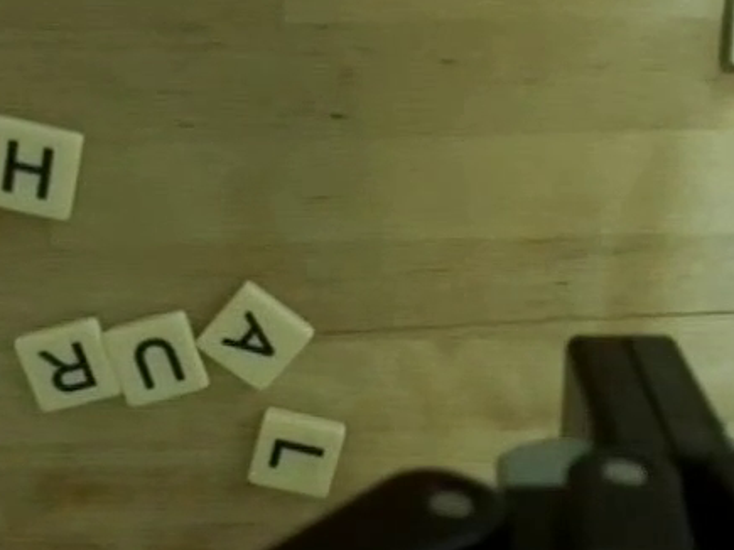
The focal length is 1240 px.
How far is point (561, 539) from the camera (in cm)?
12.0
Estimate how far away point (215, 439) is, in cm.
28.3
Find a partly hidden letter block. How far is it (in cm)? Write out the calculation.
Pixel: (259, 334)
Edge pixels: (223, 310), (289, 365)
Apparent span = sqrt((289 - 223)**2 + (365 - 310)**2) = 86 px
Actual span ~ 1.9 cm
Distance from the camera = focal length * actual span / apparent span = 1240 * 1.9 / 86 = 27.4 cm
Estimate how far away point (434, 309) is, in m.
0.273
